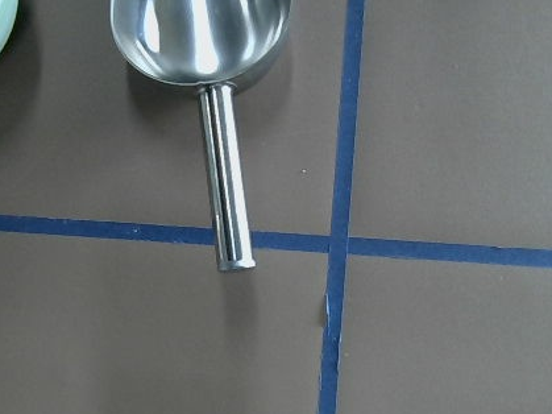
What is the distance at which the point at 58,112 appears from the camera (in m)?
0.362

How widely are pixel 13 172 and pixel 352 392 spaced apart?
238 millimetres

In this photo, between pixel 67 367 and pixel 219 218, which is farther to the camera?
pixel 67 367

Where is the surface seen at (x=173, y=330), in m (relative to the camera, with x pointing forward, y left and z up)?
(0.349, 0.060, -0.072)

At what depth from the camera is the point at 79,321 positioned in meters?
0.352

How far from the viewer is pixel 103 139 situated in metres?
0.360

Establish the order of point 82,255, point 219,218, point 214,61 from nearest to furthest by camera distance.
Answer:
1. point 219,218
2. point 214,61
3. point 82,255

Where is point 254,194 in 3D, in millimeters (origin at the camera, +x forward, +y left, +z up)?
(353, 12, 7)

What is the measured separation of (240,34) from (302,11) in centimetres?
4.9

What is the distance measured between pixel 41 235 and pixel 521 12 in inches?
12.00

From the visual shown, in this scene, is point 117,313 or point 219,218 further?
point 117,313

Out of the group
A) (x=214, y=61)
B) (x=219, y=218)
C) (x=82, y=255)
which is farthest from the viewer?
(x=82, y=255)

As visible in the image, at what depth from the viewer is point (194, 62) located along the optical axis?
0.332 meters

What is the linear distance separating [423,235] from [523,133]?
0.260 ft

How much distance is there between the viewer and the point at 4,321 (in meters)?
0.354

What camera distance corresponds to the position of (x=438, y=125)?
13.87 inches

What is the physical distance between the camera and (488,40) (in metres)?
0.355

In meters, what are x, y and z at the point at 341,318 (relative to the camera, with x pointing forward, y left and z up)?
(0.346, -0.037, -0.063)

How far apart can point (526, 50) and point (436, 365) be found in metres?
0.184

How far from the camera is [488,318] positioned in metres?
0.342

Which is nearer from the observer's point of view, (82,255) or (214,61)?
(214,61)

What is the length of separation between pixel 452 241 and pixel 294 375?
0.383 feet

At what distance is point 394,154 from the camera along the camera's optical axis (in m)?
0.352
